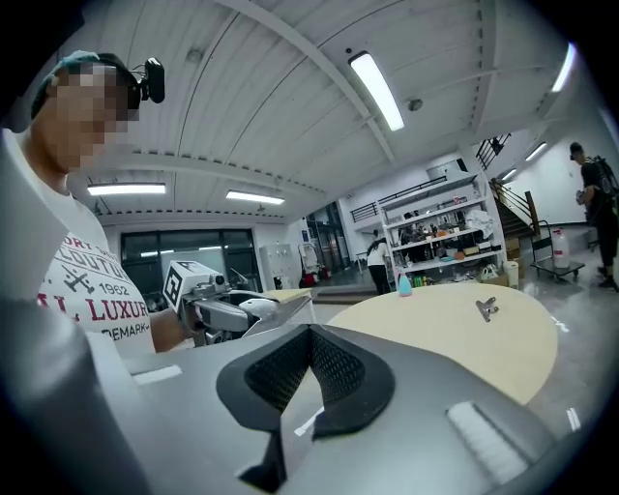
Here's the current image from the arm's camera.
* **the point at (394, 183) to the point at (425, 250) depth separation:** 220 cm.
* **Euclidean distance the point at (354, 202) to the point at (237, 174):** 392 cm.
* **measured depth of the point at (237, 174):** 206 cm.
* **distance the point at (425, 250) to the point at (297, 211):** 342 cm.
